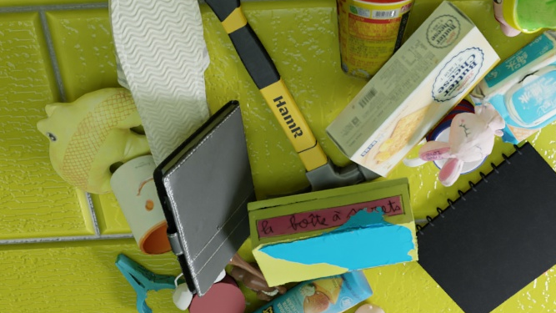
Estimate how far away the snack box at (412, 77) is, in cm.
92.0
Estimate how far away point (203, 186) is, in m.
0.956
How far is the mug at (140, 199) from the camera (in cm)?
99.8
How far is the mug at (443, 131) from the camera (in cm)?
99.1
